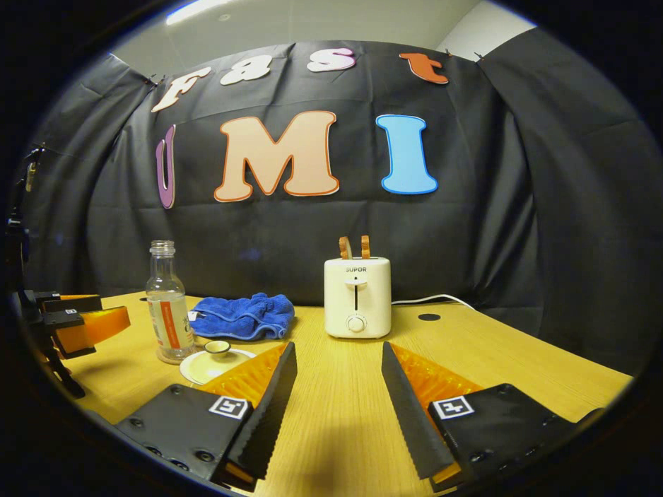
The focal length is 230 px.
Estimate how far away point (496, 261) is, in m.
0.60
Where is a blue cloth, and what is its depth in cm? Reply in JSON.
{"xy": [245, 319], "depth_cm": 40.2}
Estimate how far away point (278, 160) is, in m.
0.64
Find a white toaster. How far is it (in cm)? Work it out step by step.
Location: (358, 276)
Edge pixels: (324, 297), (390, 297)
Size in pixels = 390 - 324 = 66 px
True size ≈ 12.8 cm
Distance = focal length × true size / size in pixels = 230 × 12.8 / 66 = 44.6 cm
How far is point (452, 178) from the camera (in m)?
0.63
